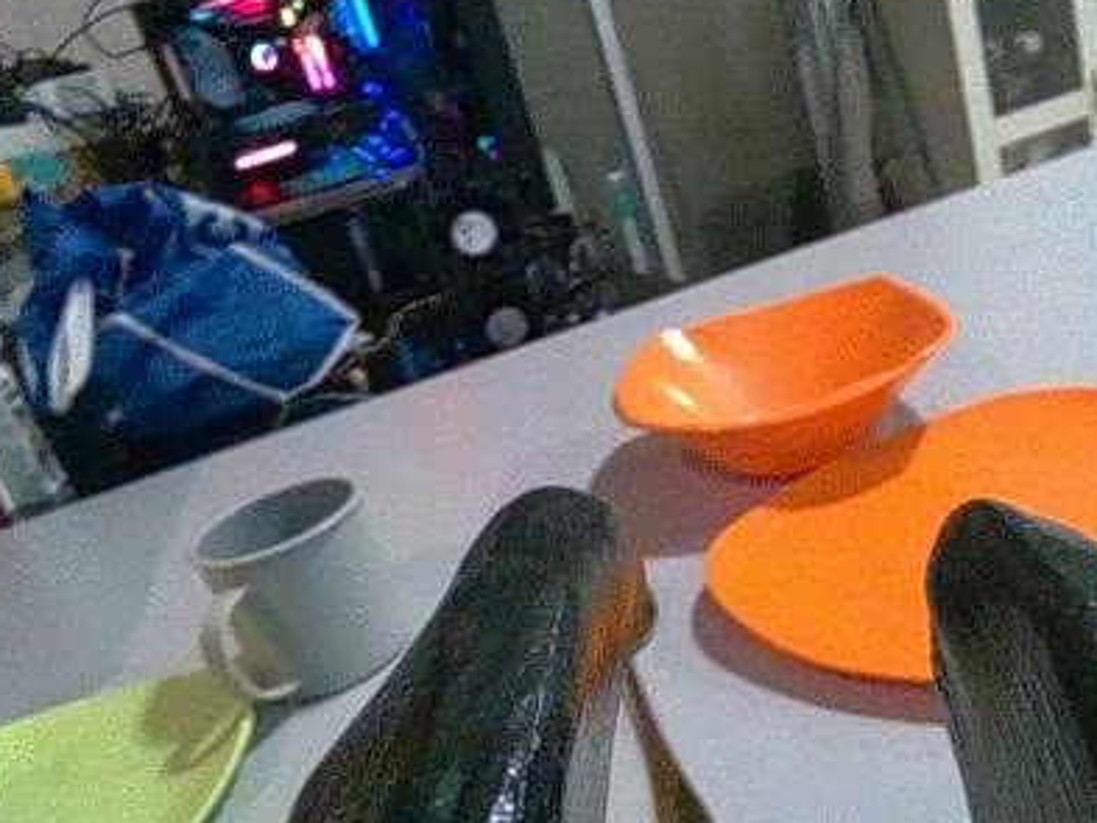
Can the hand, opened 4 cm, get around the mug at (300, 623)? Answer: no
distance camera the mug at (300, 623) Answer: about 47.6 cm
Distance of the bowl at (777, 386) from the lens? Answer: about 64.0 cm
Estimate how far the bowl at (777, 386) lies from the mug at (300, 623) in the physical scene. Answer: about 29.1 cm
